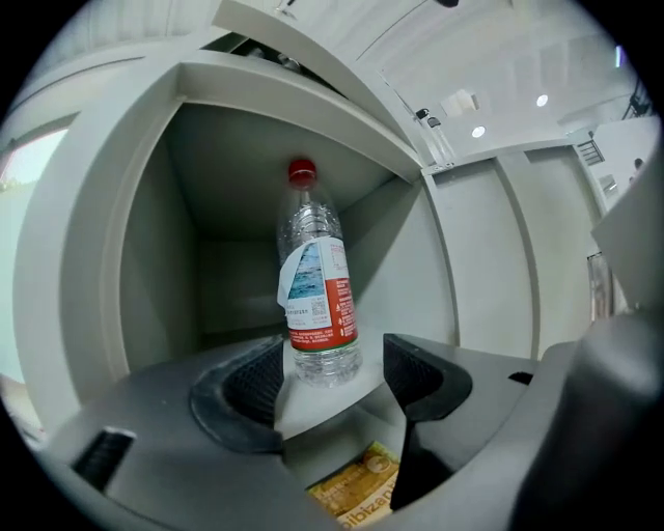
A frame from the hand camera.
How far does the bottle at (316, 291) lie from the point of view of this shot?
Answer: 117 millimetres.
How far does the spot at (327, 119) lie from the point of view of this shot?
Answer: 95 millimetres.
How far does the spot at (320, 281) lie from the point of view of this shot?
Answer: 118 millimetres.
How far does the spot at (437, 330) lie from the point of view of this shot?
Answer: 175 millimetres.
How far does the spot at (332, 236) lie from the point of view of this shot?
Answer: 116 millimetres.
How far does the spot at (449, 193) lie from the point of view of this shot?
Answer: 161 millimetres.
